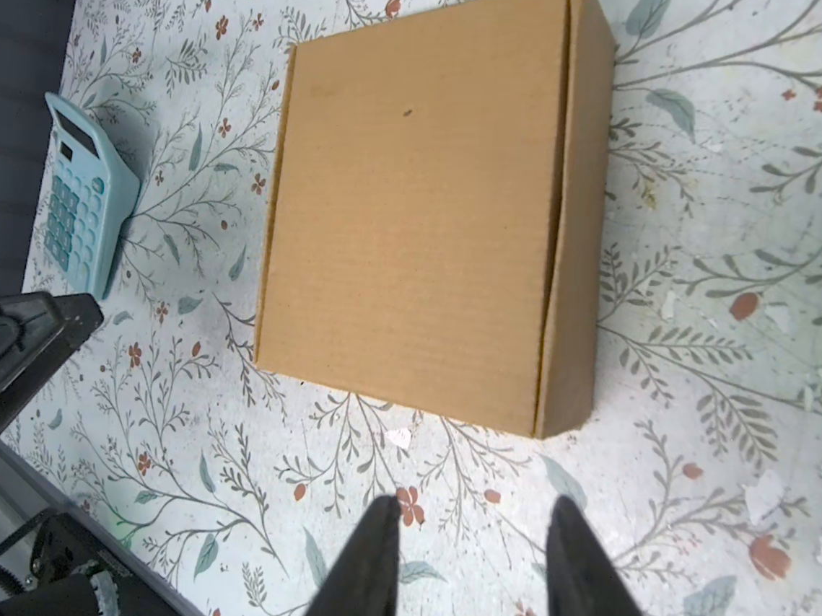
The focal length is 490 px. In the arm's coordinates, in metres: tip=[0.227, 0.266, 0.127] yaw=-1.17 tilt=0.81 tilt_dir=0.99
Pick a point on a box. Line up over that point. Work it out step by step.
Box: pixel (428, 300)
Going straight down, the gripper lands at: (628, 436)
Error right in the image ~ -0.059 m
Error up in the image ~ 0.048 m
Image right, in the arm's axes = (cos(yaw), sin(yaw)) = (cos(-1.17), sin(-1.17)) = (0.390, -0.921)
Image up, in the arm's axes = (-sin(yaw), cos(yaw)) = (0.921, 0.390)
Move = error right * image right + error up * image up = -0.059 * (0.390, -0.921) + 0.048 * (0.921, 0.390) = (0.021, 0.073) m
Goal = tip + move = (0.227, 0.266) + (0.021, 0.073) = (0.248, 0.339) m
Distance to move = sqrt(0.021**2 + 0.073**2) = 0.076 m
Already lined up (within 0.02 m)? 0.076 >= 0.02, so no
